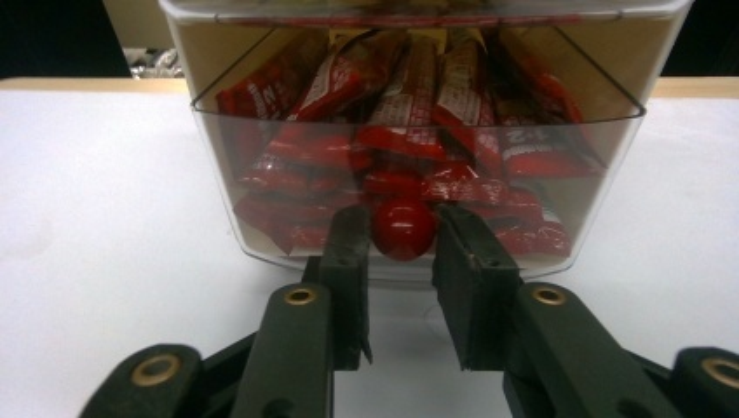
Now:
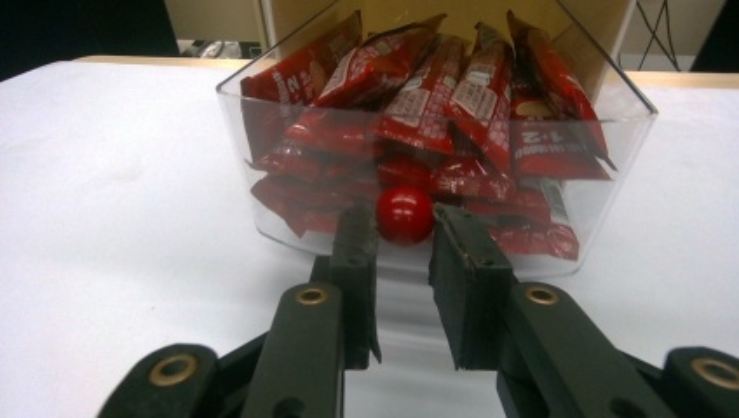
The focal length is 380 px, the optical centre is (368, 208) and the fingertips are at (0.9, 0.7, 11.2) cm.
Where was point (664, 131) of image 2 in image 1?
[654, 149]
